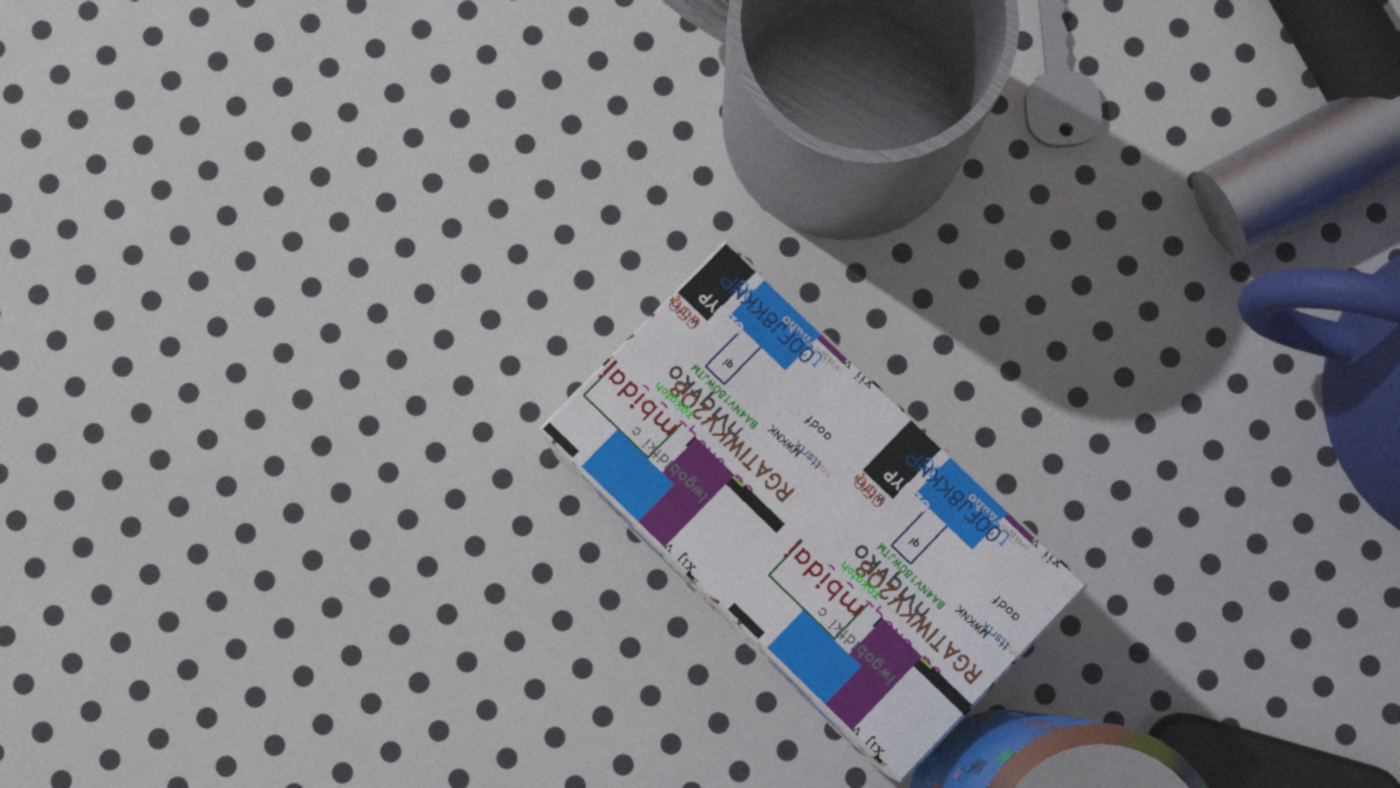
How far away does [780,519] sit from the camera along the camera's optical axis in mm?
489

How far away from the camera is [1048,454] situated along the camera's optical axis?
1.865ft

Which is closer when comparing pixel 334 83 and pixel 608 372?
pixel 608 372

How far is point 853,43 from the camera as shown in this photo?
57.9 cm

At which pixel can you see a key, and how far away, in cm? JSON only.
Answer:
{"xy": [1060, 89], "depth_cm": 57.8}

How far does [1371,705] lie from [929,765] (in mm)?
126

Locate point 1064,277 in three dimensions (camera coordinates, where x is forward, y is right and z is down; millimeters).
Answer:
(575, 101, -32)

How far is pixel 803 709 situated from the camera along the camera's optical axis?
56.0 centimetres

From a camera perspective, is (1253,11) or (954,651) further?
(1253,11)

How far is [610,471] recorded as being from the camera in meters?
0.49

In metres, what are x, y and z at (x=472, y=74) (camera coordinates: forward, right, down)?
(0.581, -0.063, -0.089)

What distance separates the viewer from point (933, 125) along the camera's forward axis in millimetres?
576

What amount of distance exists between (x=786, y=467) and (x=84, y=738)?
0.21 m

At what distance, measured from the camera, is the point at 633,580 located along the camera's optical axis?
564 millimetres

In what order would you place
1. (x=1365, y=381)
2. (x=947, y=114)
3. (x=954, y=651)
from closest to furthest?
(x=954, y=651), (x=1365, y=381), (x=947, y=114)

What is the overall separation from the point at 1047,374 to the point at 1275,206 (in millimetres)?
75

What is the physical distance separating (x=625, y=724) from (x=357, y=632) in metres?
0.08

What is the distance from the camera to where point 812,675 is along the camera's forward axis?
0.48 metres
